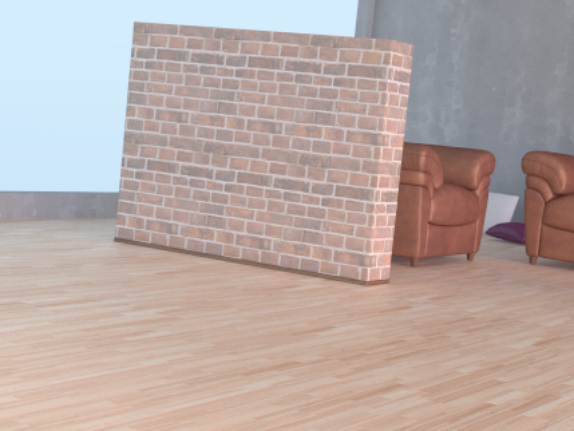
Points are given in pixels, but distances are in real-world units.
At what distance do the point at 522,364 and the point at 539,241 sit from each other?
318cm

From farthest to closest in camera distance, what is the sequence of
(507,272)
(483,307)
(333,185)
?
(507,272), (333,185), (483,307)

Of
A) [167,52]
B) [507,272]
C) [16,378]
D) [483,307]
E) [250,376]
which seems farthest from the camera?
[507,272]

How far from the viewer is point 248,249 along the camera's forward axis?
5.45 m

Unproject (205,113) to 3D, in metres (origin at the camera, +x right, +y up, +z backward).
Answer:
(-0.37, 0.47, -5.57)

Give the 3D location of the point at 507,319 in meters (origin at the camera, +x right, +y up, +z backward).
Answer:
(0.85, -0.40, -4.52)

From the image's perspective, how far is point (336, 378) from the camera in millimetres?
3177

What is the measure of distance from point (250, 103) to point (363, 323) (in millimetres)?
1638

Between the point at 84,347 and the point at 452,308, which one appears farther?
the point at 452,308

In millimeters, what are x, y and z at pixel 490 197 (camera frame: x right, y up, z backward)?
(1464, 131, -8467)

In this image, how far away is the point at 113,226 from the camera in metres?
6.55

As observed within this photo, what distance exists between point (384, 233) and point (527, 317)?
0.85m

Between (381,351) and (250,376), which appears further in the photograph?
(381,351)

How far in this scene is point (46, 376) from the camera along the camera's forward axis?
115 inches

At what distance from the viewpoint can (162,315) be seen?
392cm

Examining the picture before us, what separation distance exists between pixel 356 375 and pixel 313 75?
2273 mm

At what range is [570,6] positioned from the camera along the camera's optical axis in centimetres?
835

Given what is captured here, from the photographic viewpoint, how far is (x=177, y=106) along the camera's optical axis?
18.6 feet

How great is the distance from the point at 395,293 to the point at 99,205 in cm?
256

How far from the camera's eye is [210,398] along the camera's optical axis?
2.83 m

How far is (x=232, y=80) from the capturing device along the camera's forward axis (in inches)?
216

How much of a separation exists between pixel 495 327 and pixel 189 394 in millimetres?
1746
